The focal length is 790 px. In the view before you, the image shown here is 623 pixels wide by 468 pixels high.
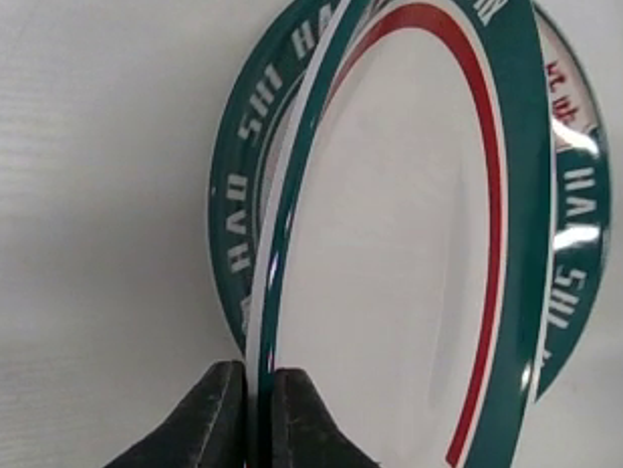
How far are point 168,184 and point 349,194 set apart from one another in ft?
0.316

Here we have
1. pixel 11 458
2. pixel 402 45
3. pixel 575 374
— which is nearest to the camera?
pixel 402 45

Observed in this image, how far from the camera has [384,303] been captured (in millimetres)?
220

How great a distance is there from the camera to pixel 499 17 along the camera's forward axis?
235mm

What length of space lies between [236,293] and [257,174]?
4.2 cm

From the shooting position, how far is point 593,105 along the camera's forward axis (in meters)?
0.358

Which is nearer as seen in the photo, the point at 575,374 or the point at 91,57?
the point at 91,57

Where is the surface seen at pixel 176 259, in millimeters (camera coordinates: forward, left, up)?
(278, 48, -9)

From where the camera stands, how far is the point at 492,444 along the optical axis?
10.43 inches

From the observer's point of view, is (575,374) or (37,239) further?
(575,374)

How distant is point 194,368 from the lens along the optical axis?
0.929ft

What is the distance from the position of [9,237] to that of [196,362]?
79mm

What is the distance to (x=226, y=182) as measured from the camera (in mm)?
270

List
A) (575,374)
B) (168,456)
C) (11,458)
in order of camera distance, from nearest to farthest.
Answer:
(168,456) → (11,458) → (575,374)

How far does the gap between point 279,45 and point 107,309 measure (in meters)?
0.108

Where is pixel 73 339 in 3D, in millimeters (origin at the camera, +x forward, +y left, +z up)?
(261, 80, -36)

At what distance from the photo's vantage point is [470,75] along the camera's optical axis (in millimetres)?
238

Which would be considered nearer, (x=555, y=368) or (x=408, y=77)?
(x=408, y=77)

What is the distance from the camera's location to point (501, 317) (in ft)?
0.878

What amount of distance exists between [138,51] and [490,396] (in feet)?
0.547

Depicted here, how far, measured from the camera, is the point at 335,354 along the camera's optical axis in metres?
0.199

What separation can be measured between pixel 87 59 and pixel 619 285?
11.04 inches

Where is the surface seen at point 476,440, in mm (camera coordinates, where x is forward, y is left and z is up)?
(260, -55, -69)
